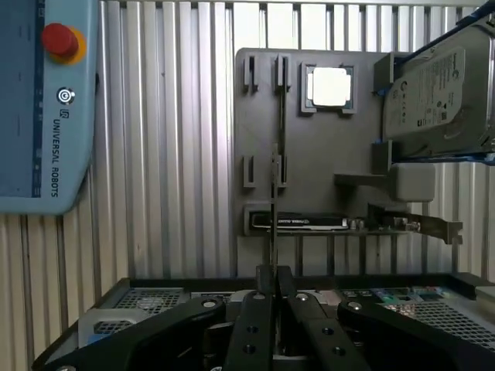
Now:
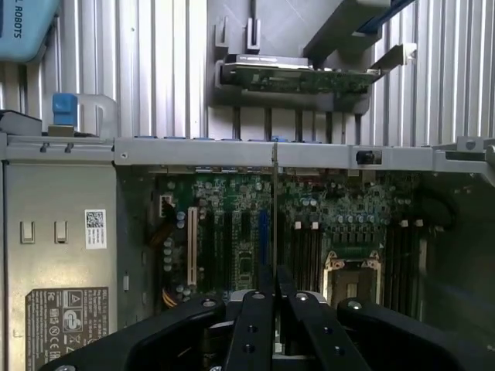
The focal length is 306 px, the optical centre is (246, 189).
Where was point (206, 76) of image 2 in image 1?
[234, 209]
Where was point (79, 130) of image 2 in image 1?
hidden
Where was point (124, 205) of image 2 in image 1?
out of view
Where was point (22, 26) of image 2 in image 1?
[58, 186]
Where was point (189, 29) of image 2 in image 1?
[216, 161]
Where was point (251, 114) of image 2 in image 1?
[281, 242]
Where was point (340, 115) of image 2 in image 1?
[375, 238]
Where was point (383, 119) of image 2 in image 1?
[421, 238]
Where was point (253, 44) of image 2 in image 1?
[283, 182]
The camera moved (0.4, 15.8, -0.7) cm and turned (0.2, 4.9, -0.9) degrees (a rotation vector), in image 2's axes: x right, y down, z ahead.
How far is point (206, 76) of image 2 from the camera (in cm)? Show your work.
Match in image 1: (234, 209)
Lens distortion: small
With the camera's turn undone = (234, 209) rotated by (-0.2, -4.9, 0.9) degrees = (207, 210)
Parallax in y = 210 − 76 = 134 px
Pixels from centre = 210 − 189 = 21 px
Depth = (focal length × move down − pixels from centre × move ahead) ÷ parallax = (306 × 15.8 − 21 × (-0.7)) ÷ 134 = (4834.8 − (-14.7)) ÷ 134 = 4849.5 ÷ 134 = 36.2 cm
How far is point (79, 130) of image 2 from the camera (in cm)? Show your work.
Match in image 1: hidden, so can't triangulate
Depth ≈ 21.0 cm
